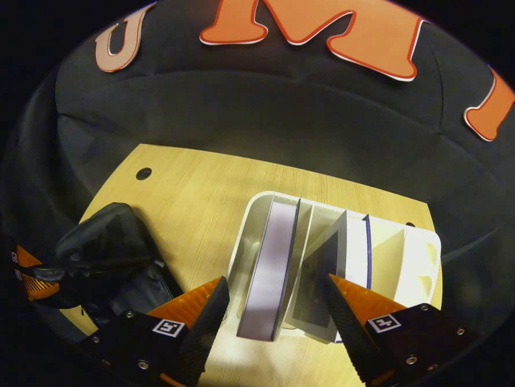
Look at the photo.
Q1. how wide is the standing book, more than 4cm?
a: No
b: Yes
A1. a

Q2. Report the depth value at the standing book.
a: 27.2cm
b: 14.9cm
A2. b

